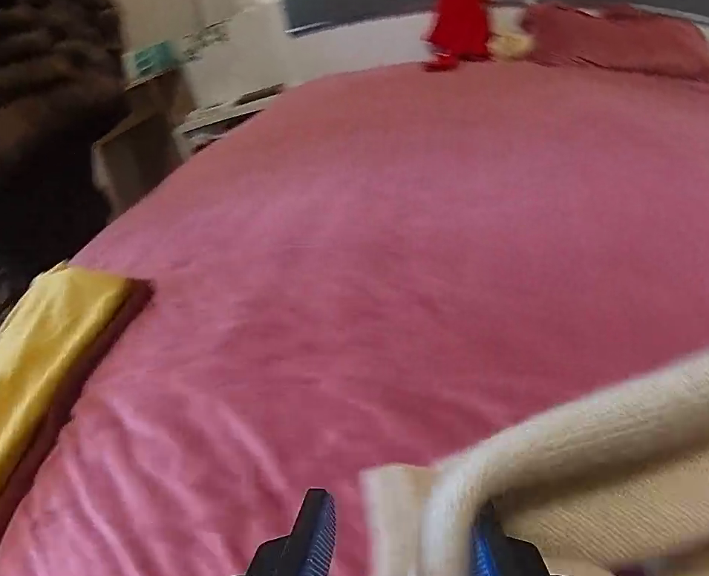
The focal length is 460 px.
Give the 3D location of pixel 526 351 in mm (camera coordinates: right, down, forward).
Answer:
(100, 35, 252)

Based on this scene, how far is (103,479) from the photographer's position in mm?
242

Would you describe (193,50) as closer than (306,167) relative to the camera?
No

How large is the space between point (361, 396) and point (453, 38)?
1686 millimetres

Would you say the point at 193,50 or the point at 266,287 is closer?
the point at 266,287

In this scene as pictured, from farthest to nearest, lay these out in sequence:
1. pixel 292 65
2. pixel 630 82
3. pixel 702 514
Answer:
pixel 292 65
pixel 630 82
pixel 702 514

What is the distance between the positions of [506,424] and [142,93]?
2.286 metres

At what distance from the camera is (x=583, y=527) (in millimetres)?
110

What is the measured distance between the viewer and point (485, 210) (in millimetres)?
401

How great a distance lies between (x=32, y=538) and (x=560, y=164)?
1.947 feet

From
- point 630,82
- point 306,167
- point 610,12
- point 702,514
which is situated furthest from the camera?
point 610,12

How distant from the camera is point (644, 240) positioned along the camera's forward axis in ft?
1.053

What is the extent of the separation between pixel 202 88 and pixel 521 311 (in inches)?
81.31

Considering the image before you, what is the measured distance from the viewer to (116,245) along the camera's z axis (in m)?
0.568

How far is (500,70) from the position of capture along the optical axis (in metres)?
1.078

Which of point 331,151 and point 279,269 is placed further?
point 331,151

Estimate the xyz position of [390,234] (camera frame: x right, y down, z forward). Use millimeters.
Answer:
(30, -47, 397)

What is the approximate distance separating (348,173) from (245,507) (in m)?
0.423

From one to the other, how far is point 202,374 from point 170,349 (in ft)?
0.174

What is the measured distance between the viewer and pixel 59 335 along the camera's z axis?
0.362 meters

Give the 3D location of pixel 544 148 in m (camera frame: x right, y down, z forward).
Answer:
(0.227, -0.182, 0.515)

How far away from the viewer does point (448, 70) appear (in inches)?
46.65

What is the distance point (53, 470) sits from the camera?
10.28 inches
